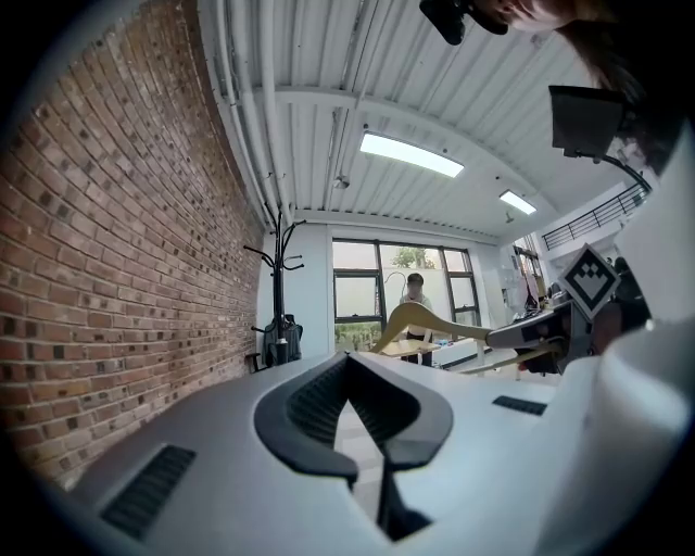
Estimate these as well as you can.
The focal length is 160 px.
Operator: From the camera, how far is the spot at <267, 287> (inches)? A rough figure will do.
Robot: 92
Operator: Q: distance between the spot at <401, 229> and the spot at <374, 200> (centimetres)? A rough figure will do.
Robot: 86
